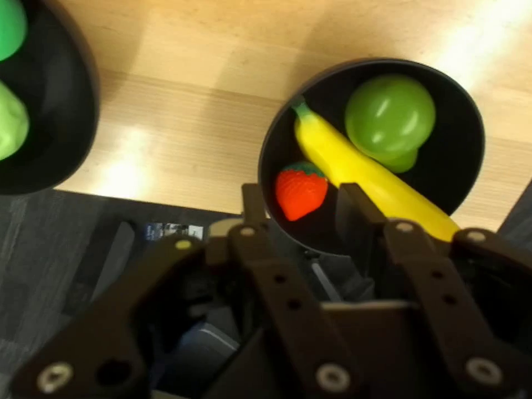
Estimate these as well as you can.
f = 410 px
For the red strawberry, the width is 45 mm.
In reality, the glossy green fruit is 68 mm wide.
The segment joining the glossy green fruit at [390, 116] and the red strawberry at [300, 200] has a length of 95 mm.
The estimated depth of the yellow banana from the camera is 316 mm.
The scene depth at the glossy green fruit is 301 mm.
